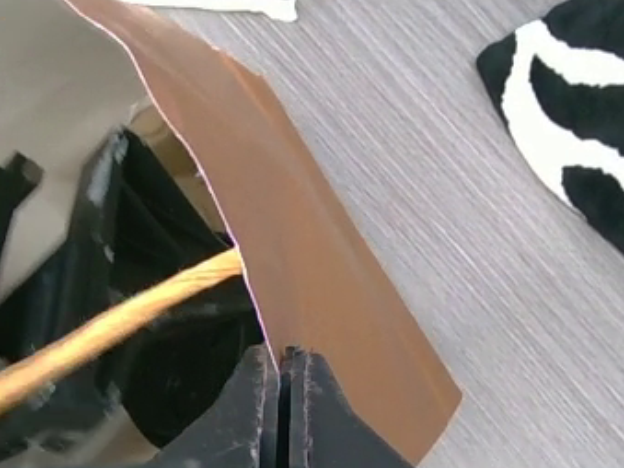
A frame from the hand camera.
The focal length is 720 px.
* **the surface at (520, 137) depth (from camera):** 0.461 meters.
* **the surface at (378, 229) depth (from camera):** 0.442 meters.
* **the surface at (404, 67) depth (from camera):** 0.477 meters.
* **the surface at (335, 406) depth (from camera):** 0.107 meters.
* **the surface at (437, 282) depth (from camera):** 0.434 meters.
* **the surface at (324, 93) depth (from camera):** 0.468 meters.
